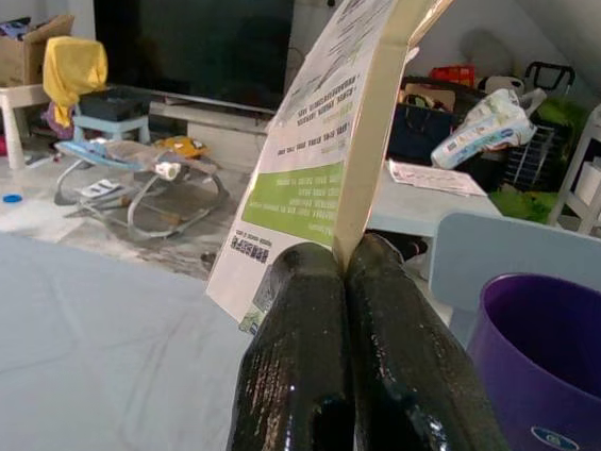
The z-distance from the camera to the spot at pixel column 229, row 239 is 0.191 m.
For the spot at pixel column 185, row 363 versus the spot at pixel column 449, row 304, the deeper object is the spot at pixel column 449, row 304.
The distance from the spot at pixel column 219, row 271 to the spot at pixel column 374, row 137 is 0.120 m.
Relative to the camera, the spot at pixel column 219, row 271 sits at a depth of 0.195 m.
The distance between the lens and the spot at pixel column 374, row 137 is 0.095 m.
